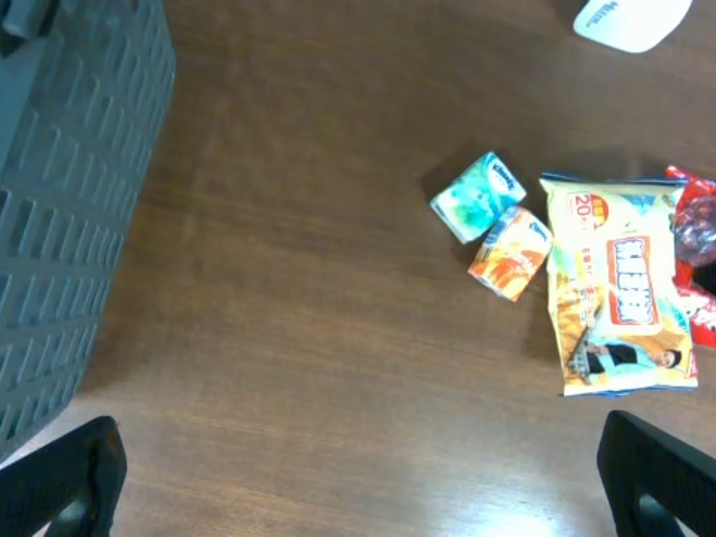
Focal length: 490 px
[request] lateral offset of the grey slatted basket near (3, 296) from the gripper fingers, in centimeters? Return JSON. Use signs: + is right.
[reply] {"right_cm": -16.8}
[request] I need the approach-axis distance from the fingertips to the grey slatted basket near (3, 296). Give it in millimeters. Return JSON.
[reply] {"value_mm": 124}
